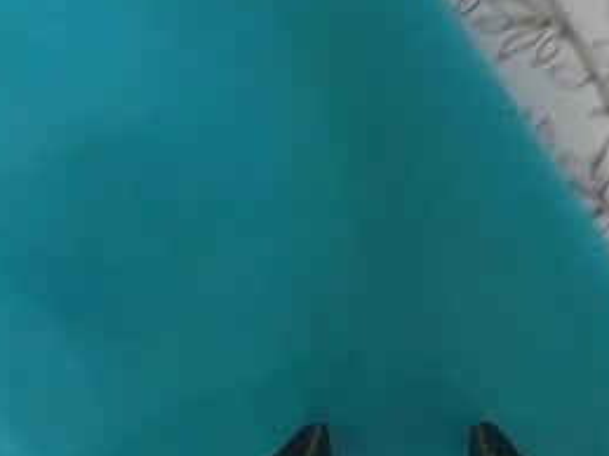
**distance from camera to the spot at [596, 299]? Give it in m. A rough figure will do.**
0.14

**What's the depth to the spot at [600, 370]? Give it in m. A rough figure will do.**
0.14

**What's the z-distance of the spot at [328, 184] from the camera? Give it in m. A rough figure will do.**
0.14

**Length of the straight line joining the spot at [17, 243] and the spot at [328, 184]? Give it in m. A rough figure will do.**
0.05

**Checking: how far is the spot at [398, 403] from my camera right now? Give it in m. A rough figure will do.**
0.15

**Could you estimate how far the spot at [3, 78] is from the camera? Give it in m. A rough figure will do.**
0.13

